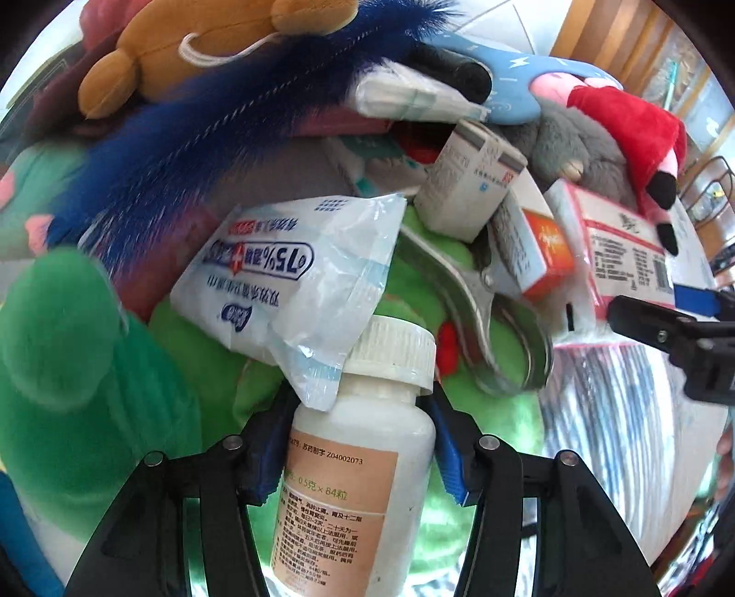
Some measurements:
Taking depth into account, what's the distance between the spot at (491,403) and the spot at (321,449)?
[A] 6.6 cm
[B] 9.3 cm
B

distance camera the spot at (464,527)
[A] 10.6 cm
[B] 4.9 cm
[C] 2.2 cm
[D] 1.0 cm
A

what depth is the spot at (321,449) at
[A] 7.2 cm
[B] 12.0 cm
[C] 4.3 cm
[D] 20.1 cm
A

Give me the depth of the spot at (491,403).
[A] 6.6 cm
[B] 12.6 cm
B

